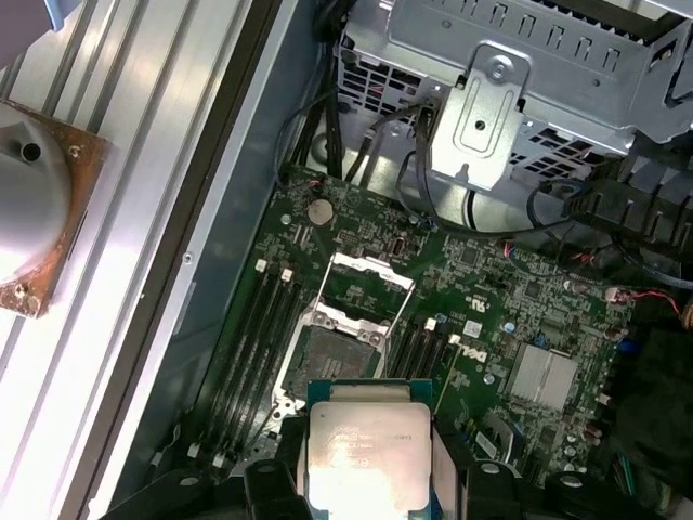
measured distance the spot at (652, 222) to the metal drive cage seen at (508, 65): 13.5 cm
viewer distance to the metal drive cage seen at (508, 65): 26.2 cm
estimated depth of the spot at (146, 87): 35.9 cm
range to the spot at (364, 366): 33.5 cm
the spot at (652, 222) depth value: 27.0 cm
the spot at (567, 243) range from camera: 34.8 cm
